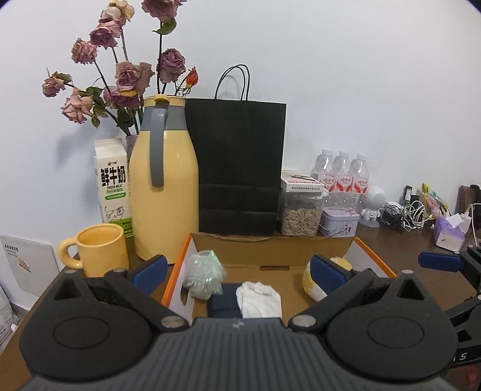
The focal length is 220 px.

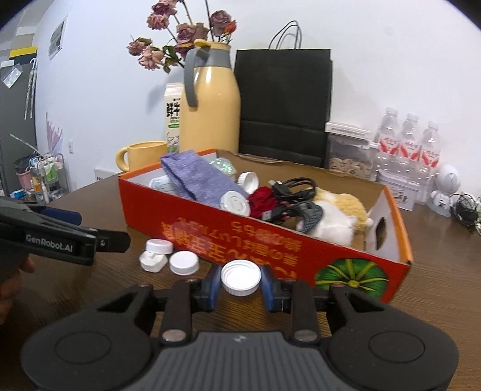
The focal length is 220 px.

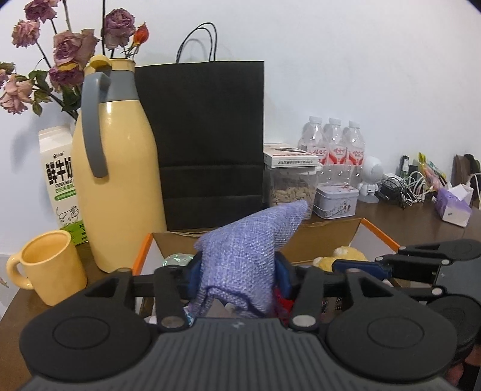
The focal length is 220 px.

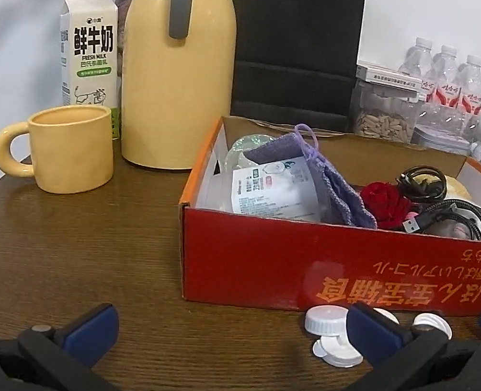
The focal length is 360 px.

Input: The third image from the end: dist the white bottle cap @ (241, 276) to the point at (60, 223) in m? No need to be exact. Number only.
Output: 0.13
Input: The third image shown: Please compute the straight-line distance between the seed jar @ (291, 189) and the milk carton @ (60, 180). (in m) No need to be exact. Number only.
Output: 0.45
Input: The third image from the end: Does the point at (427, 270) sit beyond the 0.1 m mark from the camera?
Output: Yes
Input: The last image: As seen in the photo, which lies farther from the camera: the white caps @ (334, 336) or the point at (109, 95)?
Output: point at (109, 95)
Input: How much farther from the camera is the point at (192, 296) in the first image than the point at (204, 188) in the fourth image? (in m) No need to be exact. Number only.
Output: 0.05
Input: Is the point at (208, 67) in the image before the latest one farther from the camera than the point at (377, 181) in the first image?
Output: No
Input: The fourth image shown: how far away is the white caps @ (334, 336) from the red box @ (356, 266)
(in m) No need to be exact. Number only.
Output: 0.04
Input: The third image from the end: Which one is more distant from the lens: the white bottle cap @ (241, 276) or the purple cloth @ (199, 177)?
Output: purple cloth
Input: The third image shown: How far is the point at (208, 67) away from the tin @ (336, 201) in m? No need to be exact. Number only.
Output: 0.39
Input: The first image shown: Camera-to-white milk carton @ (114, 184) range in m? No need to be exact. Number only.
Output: 0.44
